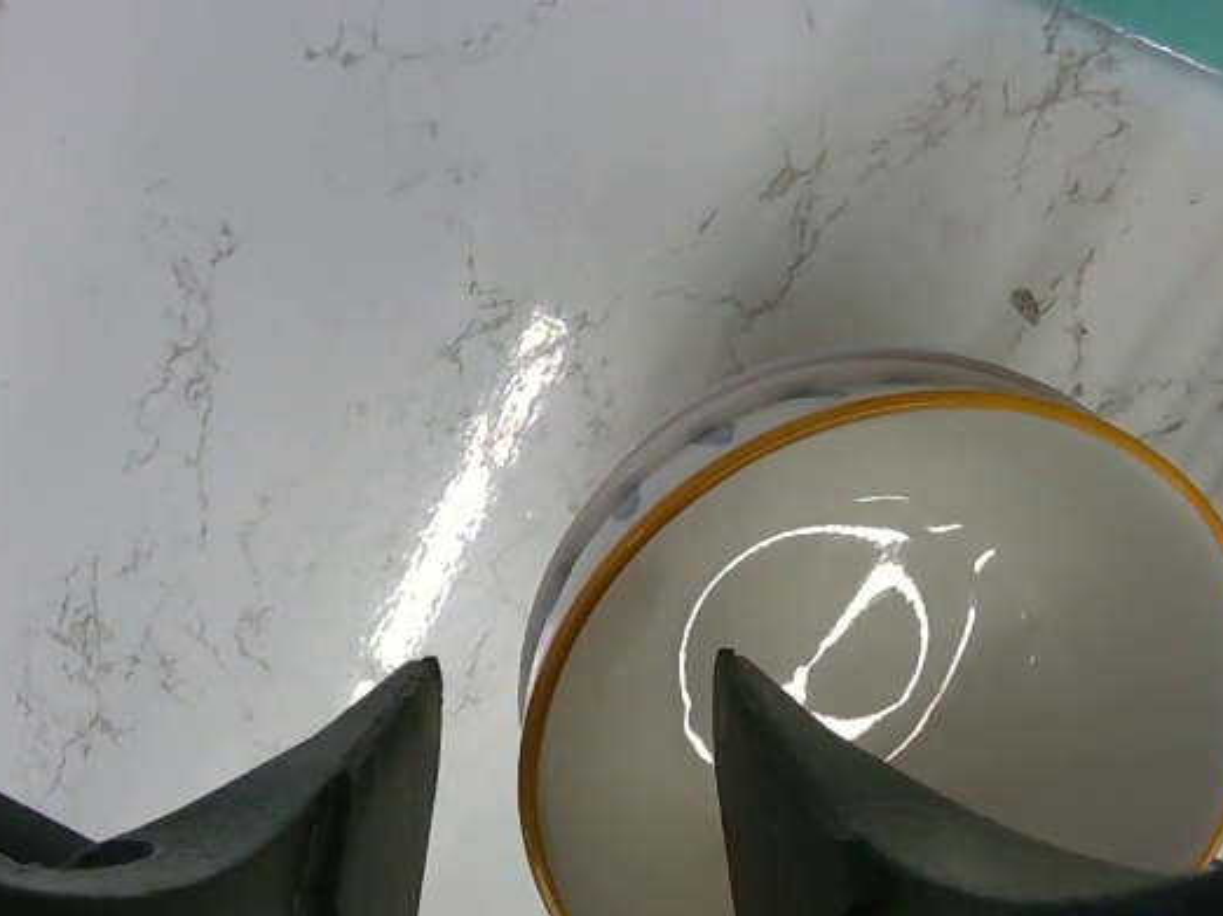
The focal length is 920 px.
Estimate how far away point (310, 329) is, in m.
0.257
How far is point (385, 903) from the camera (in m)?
0.106
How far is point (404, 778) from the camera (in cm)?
11.6
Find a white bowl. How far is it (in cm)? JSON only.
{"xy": [985, 584], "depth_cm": 16.4}
